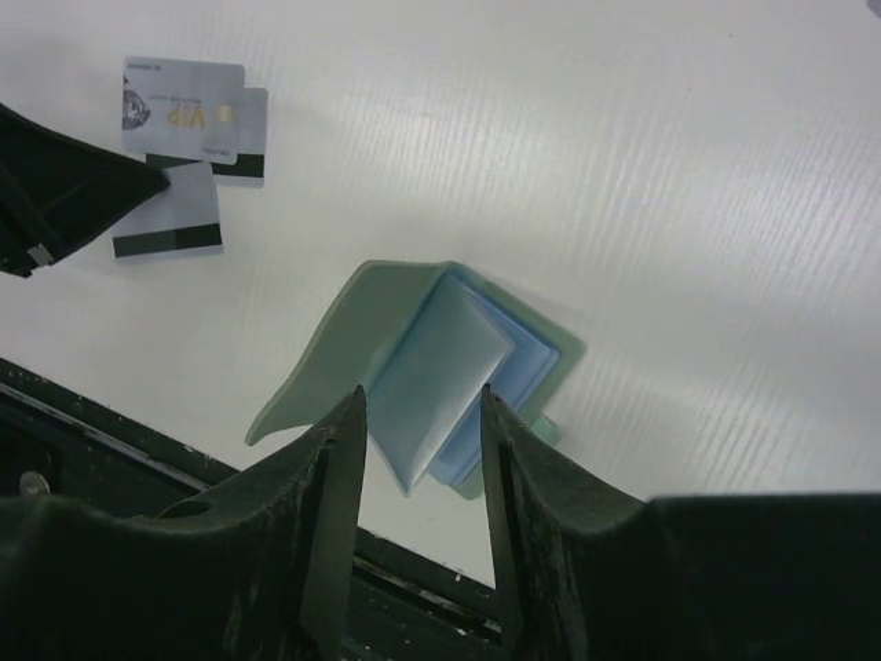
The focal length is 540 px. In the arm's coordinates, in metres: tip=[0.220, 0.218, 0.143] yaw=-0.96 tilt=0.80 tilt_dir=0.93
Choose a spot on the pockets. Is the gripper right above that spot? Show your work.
Pockets: at (417, 413)
Going straight down, the gripper lands at: (496, 354)
Error right in the picture ≈ -0.040 m
Error up in the picture ≈ -0.031 m
Picture right, in the arm's axes = (cos(yaw), sin(yaw)) = (cos(-0.96), sin(-0.96)) = (0.574, -0.819)
Picture up, in the arm's axes = (-sin(yaw), cos(yaw)) = (0.819, 0.574)
Move = error right × picture right + error up × picture up = -0.040 × (0.574, -0.819) + (-0.031) × (0.819, 0.574) = (-0.048, 0.015) m
Goal = tip + move = (0.220, 0.218) + (-0.048, 0.015) = (0.172, 0.233) m
Distance to move = √((-0.048)² + 0.015²) = 0.050 m
Lined up (within 0.02 m)? 0.050 ≥ 0.02, so no
